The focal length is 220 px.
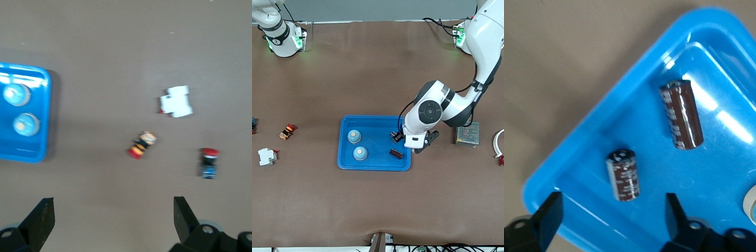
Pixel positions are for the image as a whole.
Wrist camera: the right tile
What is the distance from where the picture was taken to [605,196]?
0.25 meters

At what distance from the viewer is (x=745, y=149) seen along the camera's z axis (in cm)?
23.4

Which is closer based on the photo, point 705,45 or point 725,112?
point 705,45

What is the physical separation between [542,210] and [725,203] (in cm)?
21.8

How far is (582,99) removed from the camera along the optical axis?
21.3cm

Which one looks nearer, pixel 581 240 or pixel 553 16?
pixel 553 16

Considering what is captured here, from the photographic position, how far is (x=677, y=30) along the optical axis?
16.3cm

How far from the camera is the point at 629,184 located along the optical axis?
8.39 inches

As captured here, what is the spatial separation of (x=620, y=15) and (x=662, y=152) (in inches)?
5.54

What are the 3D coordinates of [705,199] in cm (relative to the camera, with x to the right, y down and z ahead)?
(9.1, 8.8, 25.6)

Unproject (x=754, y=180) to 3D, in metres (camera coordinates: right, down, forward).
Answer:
(0.144, 0.063, 0.248)

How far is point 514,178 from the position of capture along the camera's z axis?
0.24m

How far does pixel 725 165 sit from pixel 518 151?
0.749 feet

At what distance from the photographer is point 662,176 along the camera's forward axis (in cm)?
24.3

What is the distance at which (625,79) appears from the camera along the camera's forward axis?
0.18 meters

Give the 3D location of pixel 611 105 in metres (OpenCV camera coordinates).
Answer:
(-0.016, -0.018, 0.183)

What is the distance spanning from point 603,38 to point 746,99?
15.2 centimetres

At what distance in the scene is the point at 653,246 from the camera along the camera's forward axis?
27.9cm

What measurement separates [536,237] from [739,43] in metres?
0.19

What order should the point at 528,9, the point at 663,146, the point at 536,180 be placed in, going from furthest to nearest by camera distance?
the point at 663,146 → the point at 536,180 → the point at 528,9

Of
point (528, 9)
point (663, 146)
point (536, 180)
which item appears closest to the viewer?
point (528, 9)

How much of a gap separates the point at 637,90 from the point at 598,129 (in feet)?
0.16

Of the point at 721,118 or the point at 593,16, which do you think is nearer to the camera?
the point at 593,16
